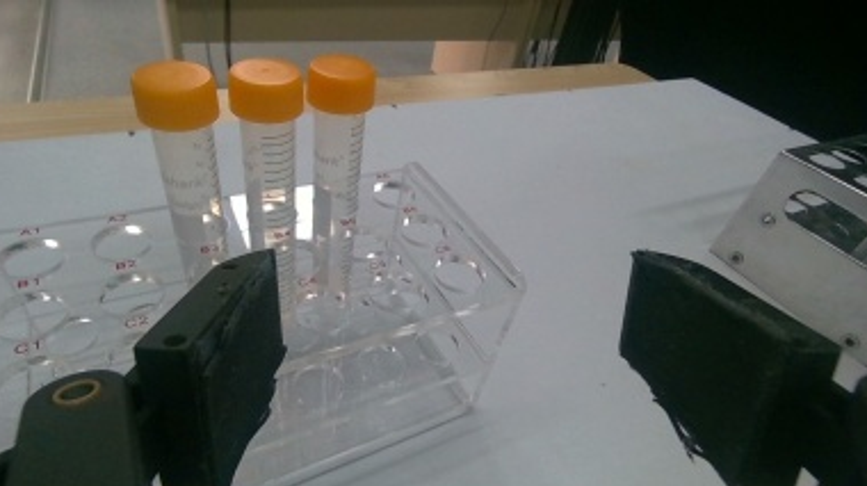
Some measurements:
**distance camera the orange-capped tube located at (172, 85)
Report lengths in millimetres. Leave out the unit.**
126

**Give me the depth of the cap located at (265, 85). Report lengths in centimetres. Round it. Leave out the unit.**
13

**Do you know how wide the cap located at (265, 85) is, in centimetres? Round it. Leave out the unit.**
2

